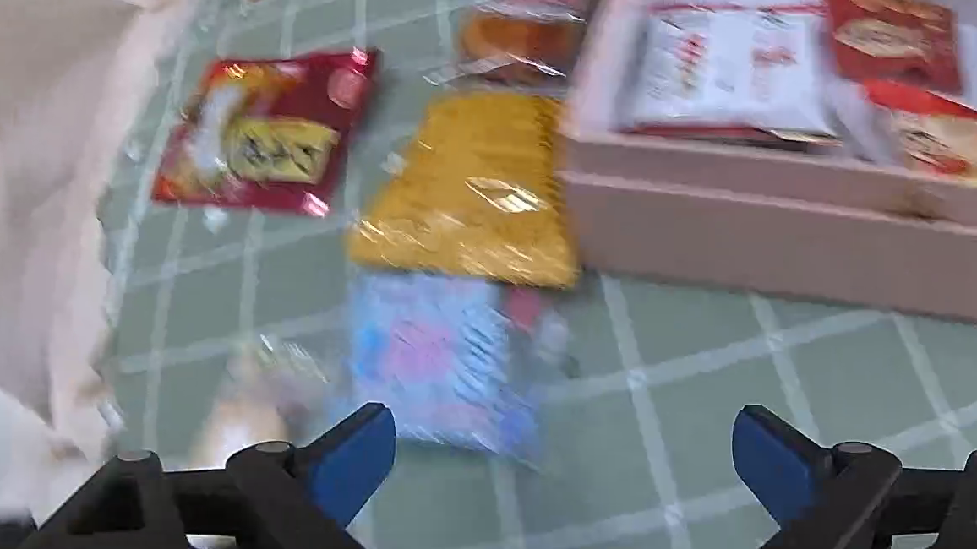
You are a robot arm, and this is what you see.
Q1. The pink box at <848, 235> is how far from the camera in inches?
A1. 7.0

Q2. What's the blue packet at <443, 361>'s width in inches?
A2. 2.9

Q3. Measure the straight-line distance from the yellow packet at <467, 193> to the blue packet at <443, 361>. (in inches)
A3. 2.5

Q4. Need depth of the blue packet at <443, 361> from the camera. (in inches)
A4. 8.0

